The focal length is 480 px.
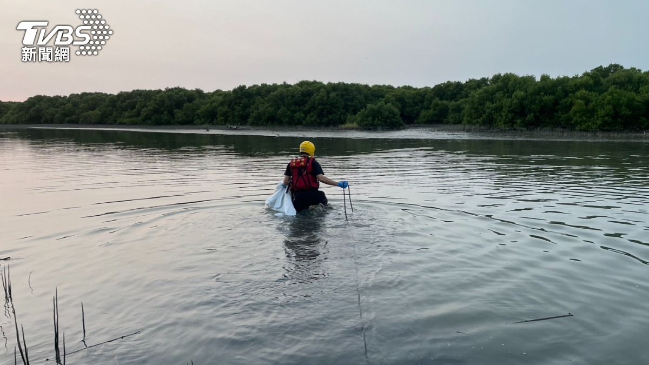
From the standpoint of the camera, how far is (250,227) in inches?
456

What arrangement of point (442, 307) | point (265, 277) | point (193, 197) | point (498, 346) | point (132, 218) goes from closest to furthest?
1. point (498, 346)
2. point (442, 307)
3. point (265, 277)
4. point (132, 218)
5. point (193, 197)

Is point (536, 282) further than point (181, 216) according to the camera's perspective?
No

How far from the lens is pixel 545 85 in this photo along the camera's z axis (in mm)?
76438

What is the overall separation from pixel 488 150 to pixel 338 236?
31.2 metres

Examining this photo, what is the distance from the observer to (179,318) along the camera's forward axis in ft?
20.9

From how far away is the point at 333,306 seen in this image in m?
6.63

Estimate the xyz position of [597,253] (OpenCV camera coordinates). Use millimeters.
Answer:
(5134, 1341, 9078)

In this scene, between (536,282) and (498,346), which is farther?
(536,282)

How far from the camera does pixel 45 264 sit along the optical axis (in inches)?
349

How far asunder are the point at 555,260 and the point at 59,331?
7.95m

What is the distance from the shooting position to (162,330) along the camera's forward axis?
5988mm

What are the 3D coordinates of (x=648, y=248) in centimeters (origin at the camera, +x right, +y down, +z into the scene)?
(629, 128, 938)

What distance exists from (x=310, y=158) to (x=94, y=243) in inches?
216

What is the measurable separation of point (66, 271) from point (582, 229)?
35.1 ft

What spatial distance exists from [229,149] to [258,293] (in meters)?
36.0

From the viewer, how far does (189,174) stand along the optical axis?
75.7 feet

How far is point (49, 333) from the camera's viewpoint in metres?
5.92

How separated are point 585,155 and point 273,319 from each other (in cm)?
3212

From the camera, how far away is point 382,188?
17969 mm

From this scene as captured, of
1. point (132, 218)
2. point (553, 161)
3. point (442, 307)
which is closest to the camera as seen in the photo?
point (442, 307)

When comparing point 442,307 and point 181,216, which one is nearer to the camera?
point 442,307

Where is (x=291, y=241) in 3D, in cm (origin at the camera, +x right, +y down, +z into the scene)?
(-70, 126, 1023)
